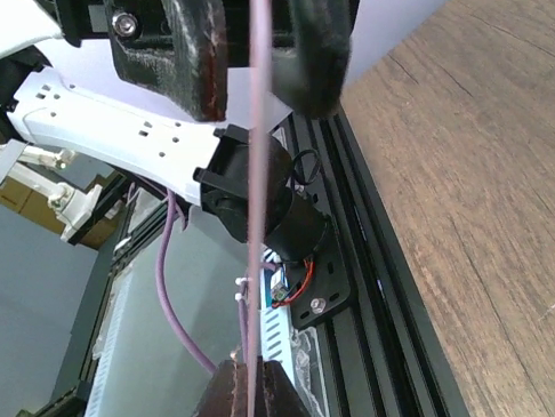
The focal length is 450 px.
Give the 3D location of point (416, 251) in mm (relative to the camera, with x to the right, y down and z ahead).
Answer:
(116, 37, 383)

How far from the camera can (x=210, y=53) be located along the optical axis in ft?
0.234

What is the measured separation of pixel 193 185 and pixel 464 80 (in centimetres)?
29.2

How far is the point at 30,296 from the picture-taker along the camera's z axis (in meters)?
3.142

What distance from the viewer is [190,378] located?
0.510m

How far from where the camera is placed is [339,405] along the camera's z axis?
0.344m

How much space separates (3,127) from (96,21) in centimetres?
31.9

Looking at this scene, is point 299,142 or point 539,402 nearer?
point 539,402

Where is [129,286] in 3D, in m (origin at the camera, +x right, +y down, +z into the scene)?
(-0.279, 0.146, 0.816)

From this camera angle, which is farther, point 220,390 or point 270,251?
point 270,251

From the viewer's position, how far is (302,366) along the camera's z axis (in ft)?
1.283

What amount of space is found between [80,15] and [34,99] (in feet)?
0.969

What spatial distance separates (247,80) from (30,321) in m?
3.068

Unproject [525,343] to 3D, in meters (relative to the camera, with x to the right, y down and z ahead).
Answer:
(0.152, 0.083, 0.281)

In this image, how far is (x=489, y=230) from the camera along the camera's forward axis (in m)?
0.346

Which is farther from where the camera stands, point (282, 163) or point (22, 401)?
point (22, 401)

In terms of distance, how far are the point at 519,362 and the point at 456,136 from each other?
221mm

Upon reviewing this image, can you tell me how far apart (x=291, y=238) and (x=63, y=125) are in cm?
23.7

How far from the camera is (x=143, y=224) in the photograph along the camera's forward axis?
96.8cm

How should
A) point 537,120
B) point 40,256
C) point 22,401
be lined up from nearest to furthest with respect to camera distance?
point 537,120, point 22,401, point 40,256

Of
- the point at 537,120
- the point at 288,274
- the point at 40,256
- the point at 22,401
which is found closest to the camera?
the point at 537,120

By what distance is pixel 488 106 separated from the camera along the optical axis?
16.52 inches

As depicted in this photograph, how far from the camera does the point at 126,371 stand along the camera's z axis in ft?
2.087
